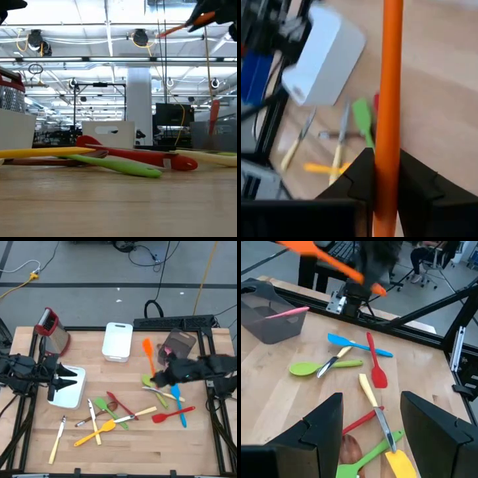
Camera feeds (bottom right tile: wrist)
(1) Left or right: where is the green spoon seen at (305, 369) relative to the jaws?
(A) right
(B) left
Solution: B
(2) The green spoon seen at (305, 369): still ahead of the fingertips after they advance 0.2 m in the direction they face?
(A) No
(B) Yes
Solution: B
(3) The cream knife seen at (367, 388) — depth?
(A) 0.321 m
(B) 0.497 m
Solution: B
